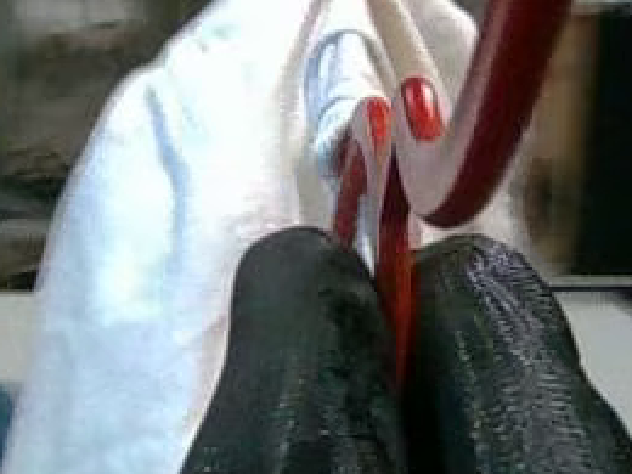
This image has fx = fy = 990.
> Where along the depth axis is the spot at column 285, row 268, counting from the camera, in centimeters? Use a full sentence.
Along the camera's viewing axis, the spot at column 285, row 268 is 8.2 centimeters out.
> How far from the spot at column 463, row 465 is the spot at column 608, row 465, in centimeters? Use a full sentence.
The spot at column 608, row 465 and the spot at column 463, row 465 sit about 0.9 centimeters from each other.
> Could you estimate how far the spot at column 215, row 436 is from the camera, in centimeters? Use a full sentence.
Relative to the camera, the spot at column 215, row 436 sits at a depth of 6.7 centimeters.
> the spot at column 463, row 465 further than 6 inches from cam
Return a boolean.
False
